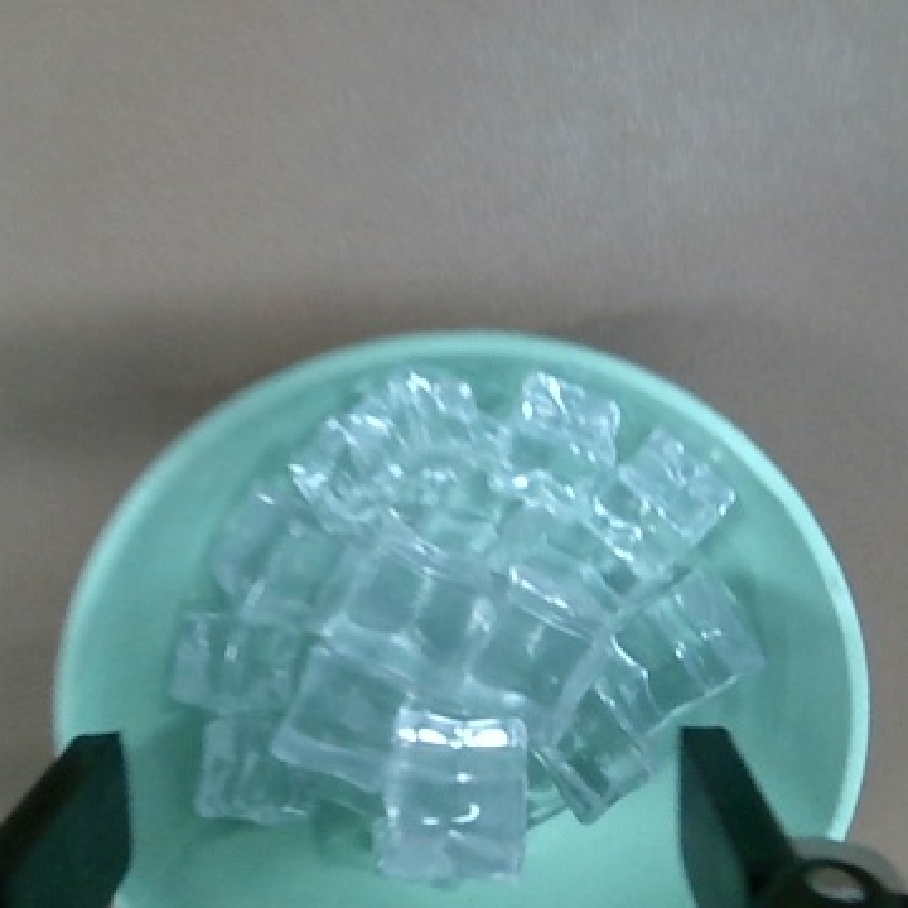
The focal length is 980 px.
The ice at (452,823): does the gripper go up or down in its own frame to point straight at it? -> Down.
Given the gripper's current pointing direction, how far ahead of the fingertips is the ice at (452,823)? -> 2.3 centimetres.
